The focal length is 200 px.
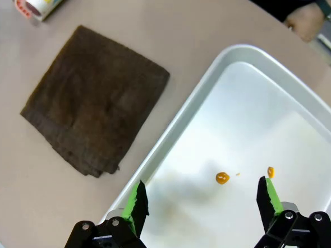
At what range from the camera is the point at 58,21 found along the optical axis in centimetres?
28.0

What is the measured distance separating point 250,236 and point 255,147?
0.118 m

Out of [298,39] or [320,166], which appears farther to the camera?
[298,39]

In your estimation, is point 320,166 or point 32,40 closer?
point 320,166

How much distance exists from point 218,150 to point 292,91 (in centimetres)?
14.0

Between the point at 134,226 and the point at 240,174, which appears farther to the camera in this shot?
the point at 240,174

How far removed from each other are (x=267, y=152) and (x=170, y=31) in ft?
0.700

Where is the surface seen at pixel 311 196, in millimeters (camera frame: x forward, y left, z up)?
(232, -213, -104)

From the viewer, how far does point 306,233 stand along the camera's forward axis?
6.9cm

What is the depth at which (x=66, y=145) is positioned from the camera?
0.236 metres

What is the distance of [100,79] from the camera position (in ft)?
0.837

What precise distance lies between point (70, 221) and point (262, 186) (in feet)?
0.780

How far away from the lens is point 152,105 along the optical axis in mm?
253

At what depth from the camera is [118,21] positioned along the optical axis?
0.909ft

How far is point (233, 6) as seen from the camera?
284 millimetres

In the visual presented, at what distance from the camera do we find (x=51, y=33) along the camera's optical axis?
0.276 metres

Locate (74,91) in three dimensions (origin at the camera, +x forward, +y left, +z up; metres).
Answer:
(0.252, 0.120, 0.044)

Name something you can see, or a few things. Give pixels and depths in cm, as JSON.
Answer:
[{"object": "metal tray", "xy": [253, 103], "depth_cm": 25.5}, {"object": "brown cloth", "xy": [93, 99], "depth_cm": 24.9}]
